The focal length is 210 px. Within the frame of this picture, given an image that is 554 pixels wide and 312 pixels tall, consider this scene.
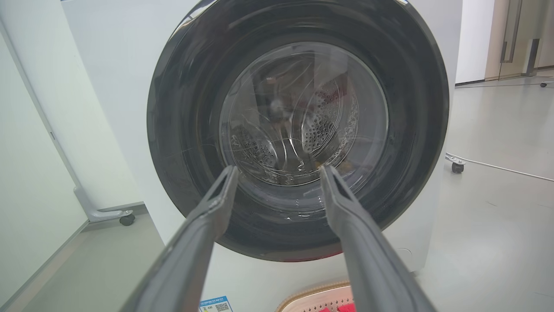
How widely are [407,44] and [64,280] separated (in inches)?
47.82

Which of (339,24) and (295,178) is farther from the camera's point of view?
(295,178)

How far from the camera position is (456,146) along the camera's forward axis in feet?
4.32

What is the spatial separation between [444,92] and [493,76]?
3.68m

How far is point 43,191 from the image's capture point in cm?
77.2

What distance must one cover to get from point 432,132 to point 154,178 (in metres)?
0.49

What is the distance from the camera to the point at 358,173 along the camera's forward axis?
0.43 m

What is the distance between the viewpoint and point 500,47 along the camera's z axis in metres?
2.55

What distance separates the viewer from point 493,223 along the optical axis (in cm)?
75.8

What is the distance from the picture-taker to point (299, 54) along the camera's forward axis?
0.30 metres

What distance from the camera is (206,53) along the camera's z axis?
0.26 meters

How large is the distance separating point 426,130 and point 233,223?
0.39 metres

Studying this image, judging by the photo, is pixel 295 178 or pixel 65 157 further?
pixel 65 157

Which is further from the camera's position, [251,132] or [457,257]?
[457,257]

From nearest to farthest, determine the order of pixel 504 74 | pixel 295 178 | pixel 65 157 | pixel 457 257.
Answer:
pixel 295 178 → pixel 457 257 → pixel 65 157 → pixel 504 74

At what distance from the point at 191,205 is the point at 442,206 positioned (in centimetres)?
100.5

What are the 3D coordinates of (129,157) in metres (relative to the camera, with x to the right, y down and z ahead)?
(-0.239, -0.012, 0.332)

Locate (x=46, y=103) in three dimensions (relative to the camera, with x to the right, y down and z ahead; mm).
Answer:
(-925, -248, 784)

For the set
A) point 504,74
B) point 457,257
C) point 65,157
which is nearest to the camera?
point 457,257

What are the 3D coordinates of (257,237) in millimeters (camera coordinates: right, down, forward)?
(-39, 135, 397)

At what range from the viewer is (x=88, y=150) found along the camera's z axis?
90.3cm

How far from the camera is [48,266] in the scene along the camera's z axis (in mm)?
761

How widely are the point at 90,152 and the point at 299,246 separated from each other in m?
1.03
